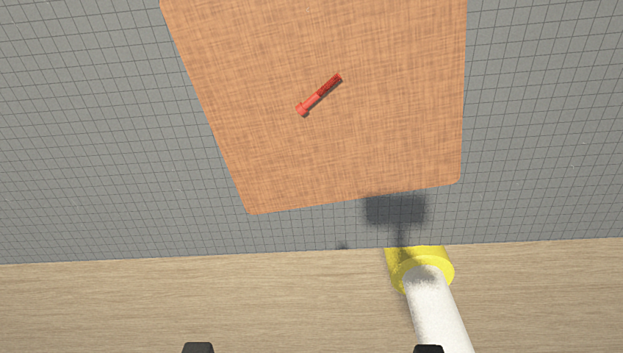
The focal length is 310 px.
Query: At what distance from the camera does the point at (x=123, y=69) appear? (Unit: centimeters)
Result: 32.2 cm.
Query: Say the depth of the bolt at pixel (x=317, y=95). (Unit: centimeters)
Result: 32.0 cm.
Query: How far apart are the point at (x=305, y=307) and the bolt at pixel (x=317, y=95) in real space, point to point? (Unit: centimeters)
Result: 179.6 cm.
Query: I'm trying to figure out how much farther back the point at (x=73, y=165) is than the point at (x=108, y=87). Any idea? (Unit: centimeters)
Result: 5.5 cm.
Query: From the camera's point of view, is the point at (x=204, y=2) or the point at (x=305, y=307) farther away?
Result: The point at (x=305, y=307).
